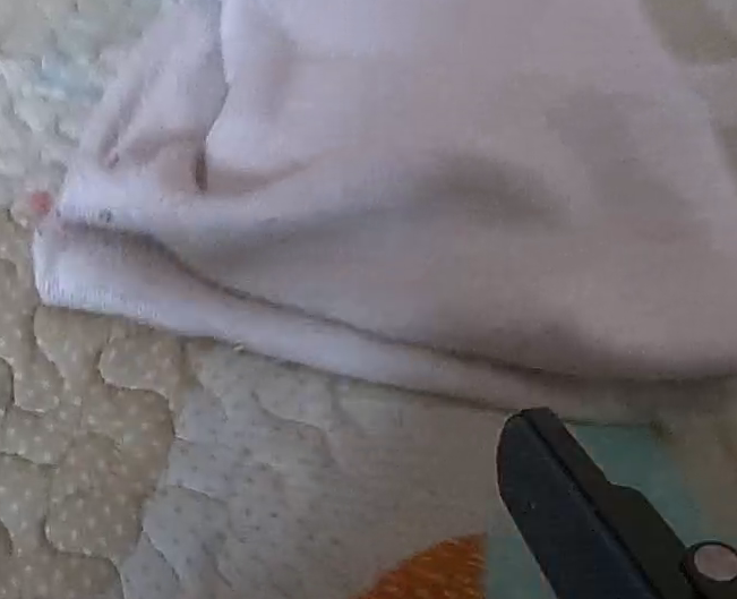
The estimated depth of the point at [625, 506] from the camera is 8.8 cm.
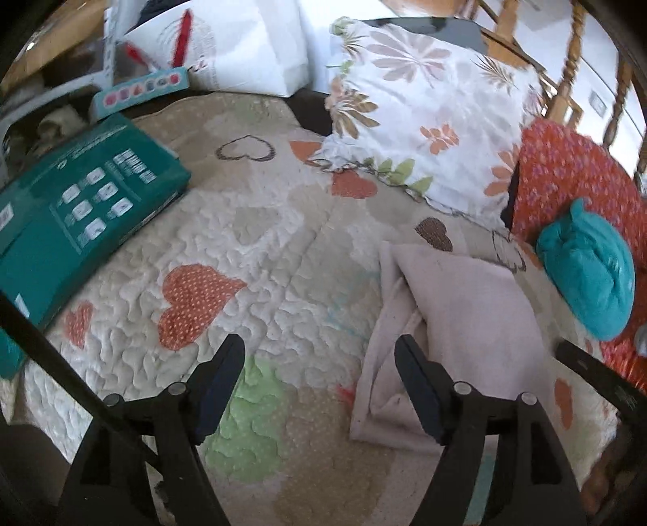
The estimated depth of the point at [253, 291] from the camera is 22.8 cm.
